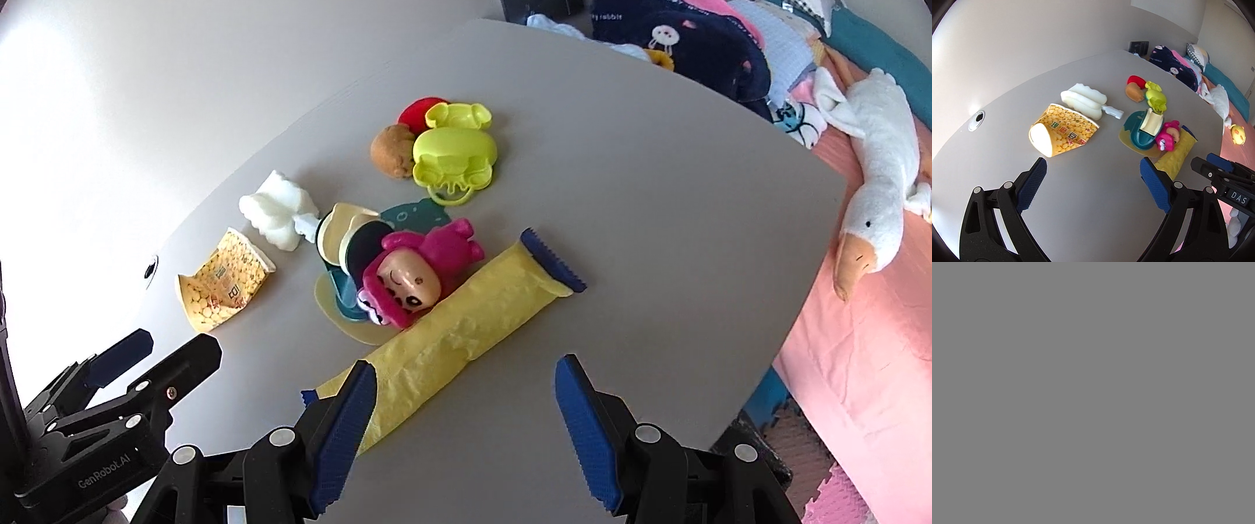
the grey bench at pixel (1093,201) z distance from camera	5.7 in.
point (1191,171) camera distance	6.6 in.
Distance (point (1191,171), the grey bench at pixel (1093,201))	7.2 in.
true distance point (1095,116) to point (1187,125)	8.3 in.
